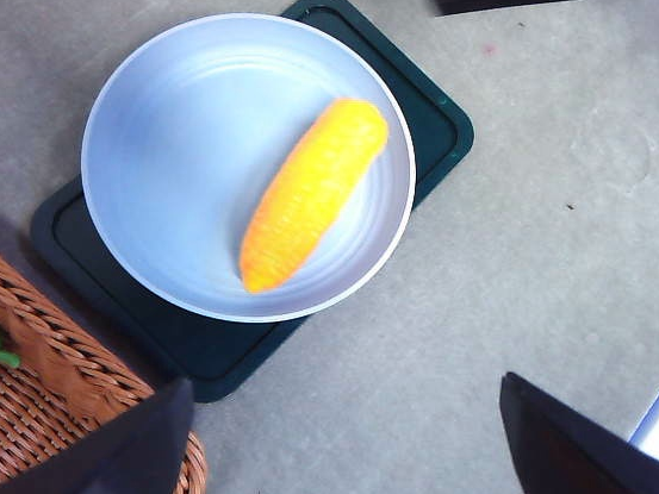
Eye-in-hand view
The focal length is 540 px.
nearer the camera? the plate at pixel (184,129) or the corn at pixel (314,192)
The corn.

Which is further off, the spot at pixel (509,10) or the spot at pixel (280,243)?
The spot at pixel (509,10).

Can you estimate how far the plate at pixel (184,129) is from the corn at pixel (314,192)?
11.0 cm.

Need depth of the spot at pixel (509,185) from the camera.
38.9 cm.

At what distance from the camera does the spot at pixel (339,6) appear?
40.2 cm.

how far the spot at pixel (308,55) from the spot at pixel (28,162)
19.3 cm.

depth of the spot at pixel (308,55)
37.3 cm.

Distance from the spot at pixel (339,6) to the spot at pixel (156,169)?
17.9 cm.

